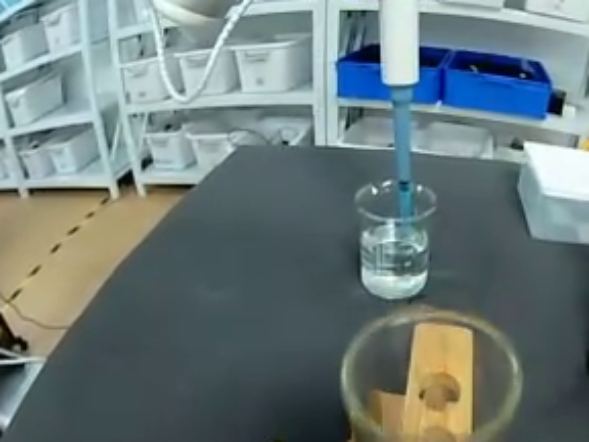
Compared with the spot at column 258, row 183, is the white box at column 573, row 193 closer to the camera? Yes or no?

Yes.

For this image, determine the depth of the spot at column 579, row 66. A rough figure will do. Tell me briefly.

Its depth is about 68 inches.

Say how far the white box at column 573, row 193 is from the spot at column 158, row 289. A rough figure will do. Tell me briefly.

~17 inches

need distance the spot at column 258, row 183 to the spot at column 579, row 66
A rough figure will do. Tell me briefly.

77 inches

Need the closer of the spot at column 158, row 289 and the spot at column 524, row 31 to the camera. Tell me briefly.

Pretty sure it's the spot at column 158, row 289.

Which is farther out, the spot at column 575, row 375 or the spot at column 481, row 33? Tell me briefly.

the spot at column 481, row 33

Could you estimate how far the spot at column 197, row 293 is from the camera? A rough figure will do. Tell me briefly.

The spot at column 197, row 293 sits about 16 inches away.

